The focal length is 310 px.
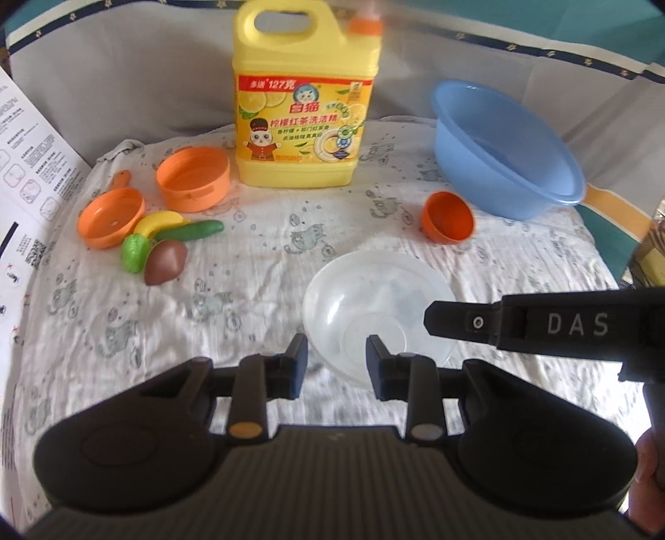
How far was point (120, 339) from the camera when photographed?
0.231 meters

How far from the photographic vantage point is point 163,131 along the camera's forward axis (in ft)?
1.375

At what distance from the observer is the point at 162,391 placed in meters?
0.074

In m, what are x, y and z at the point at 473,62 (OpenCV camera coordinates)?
(0.230, -0.339, 0.393)

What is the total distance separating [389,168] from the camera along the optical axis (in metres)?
0.417

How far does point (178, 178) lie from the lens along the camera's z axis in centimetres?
34.8

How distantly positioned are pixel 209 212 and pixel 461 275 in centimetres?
29.3

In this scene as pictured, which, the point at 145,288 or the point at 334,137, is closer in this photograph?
the point at 145,288

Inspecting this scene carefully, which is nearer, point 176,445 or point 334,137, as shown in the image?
point 176,445

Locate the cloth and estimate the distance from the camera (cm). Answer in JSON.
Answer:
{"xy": [249, 291], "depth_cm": 27.9}

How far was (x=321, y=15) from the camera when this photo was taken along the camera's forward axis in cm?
22.3

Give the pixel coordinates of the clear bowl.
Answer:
(374, 299)

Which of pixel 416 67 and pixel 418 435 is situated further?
pixel 416 67

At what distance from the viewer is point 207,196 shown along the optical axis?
31.4cm

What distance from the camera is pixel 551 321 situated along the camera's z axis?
7.6cm

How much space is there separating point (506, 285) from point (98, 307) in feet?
1.477

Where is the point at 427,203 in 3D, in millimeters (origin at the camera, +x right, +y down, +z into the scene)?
(103, -71, 331)

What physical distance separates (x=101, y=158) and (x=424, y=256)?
1.691 ft
